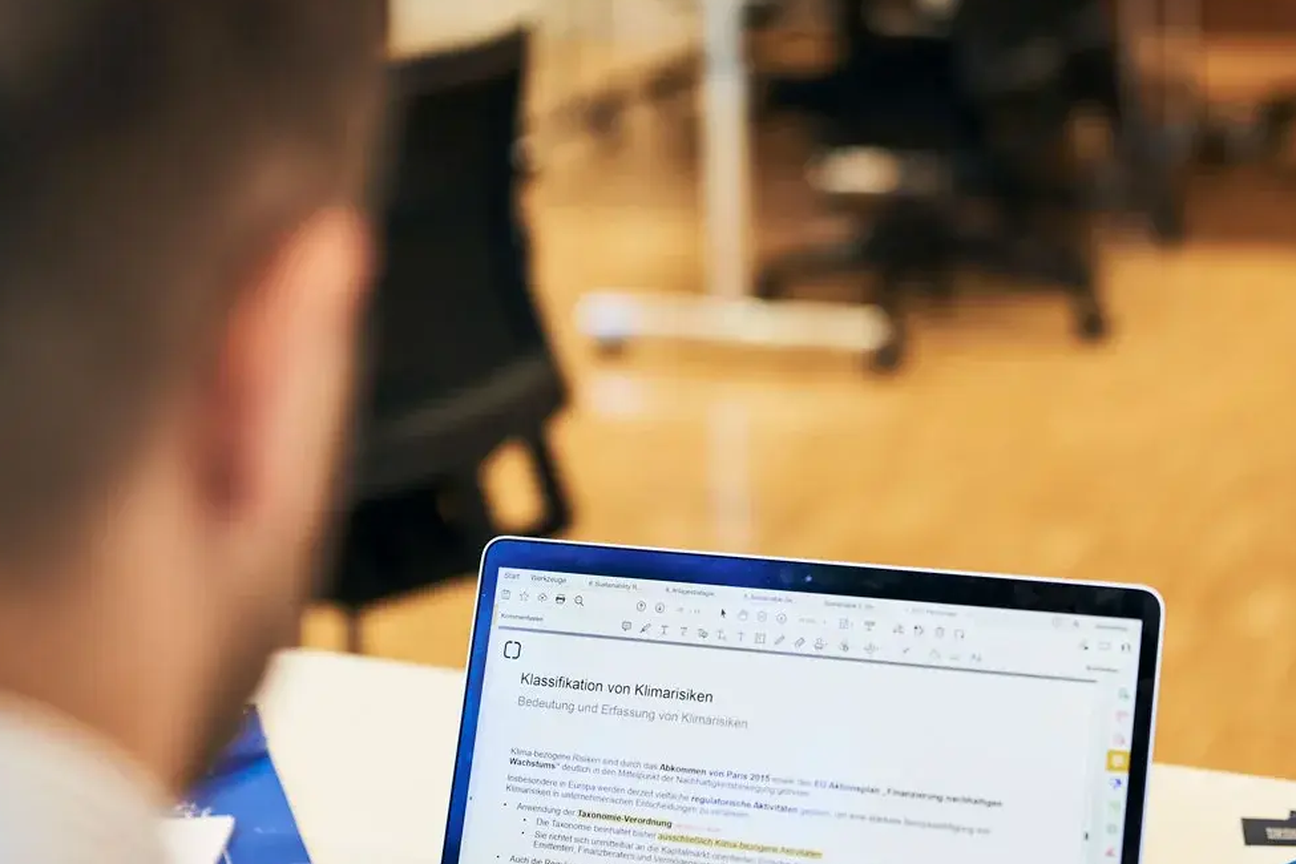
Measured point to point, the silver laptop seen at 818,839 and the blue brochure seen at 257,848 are thirty-nine centimetres apart.
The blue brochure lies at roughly two hundred ten centimetres from the camera.
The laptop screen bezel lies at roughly one hundred eighty-eight centimetres from the camera.
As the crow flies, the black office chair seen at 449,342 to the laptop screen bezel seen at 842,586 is one hundred seventy-six centimetres.
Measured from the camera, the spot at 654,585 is one hundred ninety-one centimetres away.
